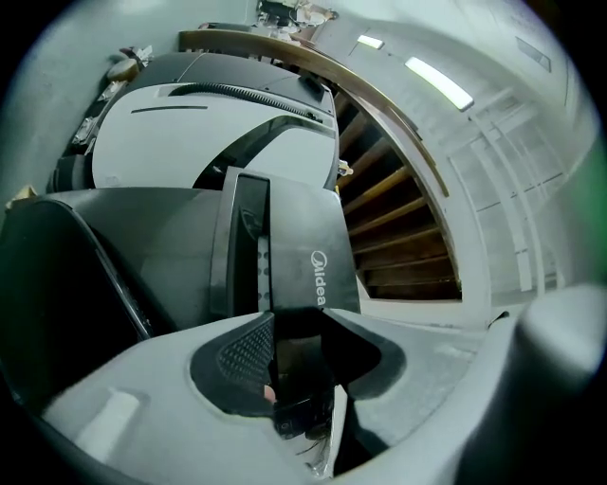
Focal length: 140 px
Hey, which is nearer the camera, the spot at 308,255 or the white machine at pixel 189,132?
the spot at 308,255
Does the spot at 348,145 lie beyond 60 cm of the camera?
yep
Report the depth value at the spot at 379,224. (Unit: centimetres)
143.2 cm
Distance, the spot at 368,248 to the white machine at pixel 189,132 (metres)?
1.765 m
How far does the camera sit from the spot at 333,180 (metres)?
0.487 m
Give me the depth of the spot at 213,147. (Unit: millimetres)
288 mm
